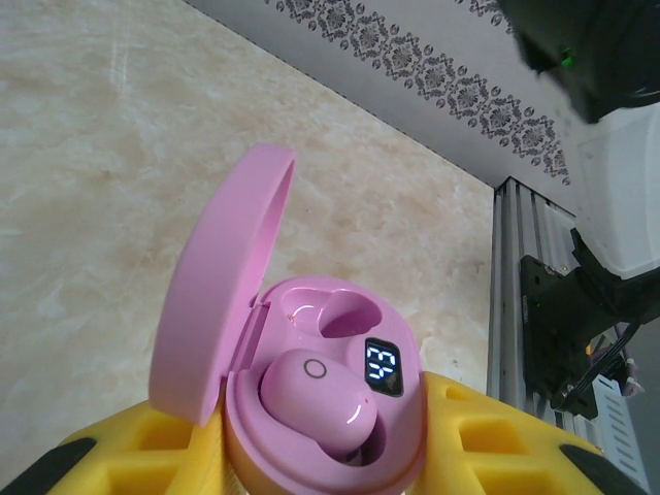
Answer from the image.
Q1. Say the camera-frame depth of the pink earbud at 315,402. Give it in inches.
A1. 2.6 inches

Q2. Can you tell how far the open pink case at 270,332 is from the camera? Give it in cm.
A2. 8.6 centimeters

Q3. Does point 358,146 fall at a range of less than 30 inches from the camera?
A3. yes

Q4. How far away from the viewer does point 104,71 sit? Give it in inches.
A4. 16.4 inches

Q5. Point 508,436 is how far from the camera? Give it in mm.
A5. 66 millimeters

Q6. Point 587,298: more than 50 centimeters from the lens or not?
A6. no

